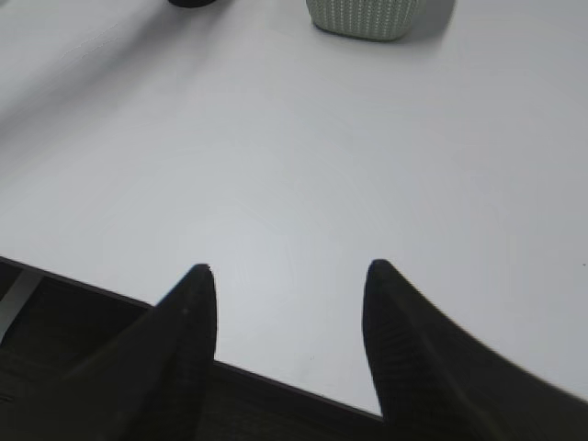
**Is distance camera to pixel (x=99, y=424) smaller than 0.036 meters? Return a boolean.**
False

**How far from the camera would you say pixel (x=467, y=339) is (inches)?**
3.2 inches or so.

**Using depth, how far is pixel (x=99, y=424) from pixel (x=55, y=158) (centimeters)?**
Just about 44.1 centimeters.

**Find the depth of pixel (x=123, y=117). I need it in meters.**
I'd estimate 0.468 meters.

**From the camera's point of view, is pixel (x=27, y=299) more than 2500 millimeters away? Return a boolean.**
False

